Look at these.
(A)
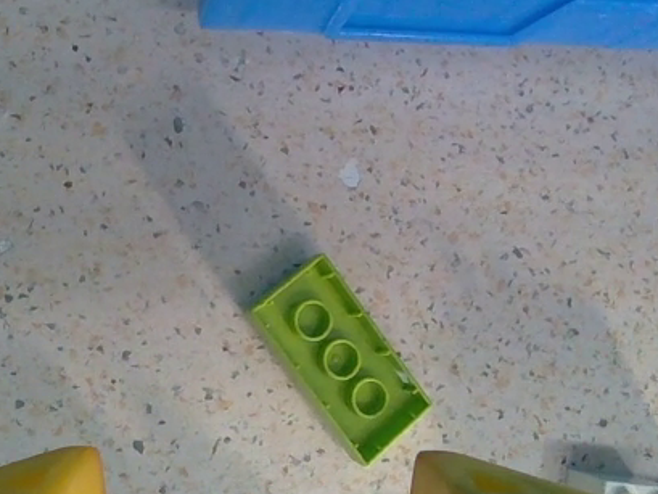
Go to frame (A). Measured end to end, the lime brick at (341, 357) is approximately 0.062 meters.
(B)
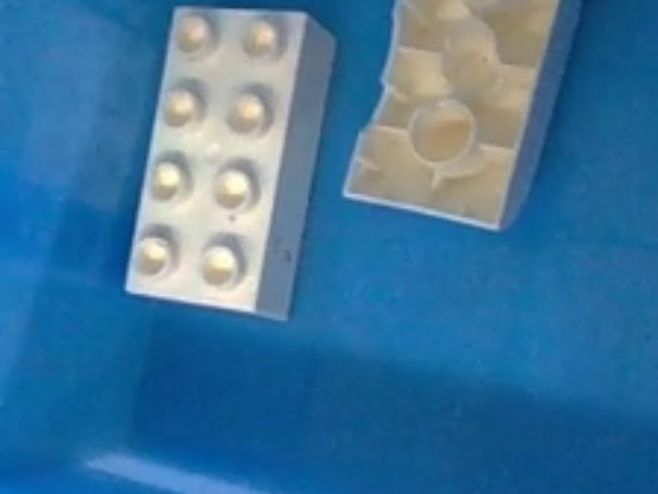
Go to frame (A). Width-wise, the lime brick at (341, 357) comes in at 0.031 meters.
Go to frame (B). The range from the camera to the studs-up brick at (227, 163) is 0.244 meters.
